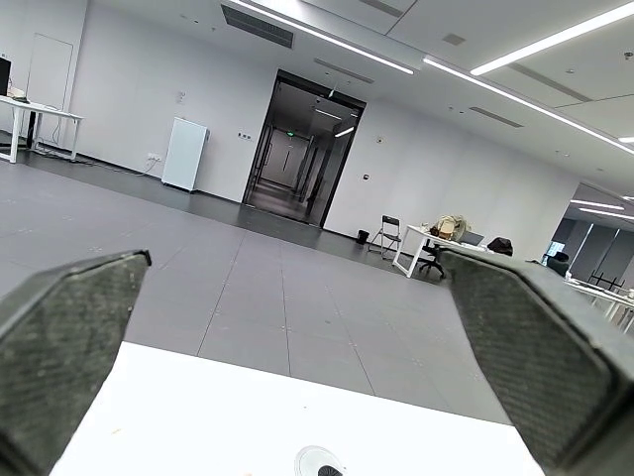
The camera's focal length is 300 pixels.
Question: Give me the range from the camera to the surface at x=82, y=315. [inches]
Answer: 2.6 inches

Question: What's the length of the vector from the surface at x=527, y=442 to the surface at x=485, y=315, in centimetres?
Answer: 2.6 centimetres

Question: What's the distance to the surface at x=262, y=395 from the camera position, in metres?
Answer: 0.398 metres

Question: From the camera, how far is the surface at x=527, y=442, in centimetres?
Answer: 6.2 centimetres

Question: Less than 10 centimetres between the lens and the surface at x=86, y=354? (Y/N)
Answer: Y

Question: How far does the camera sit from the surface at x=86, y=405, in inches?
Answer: 2.7 inches

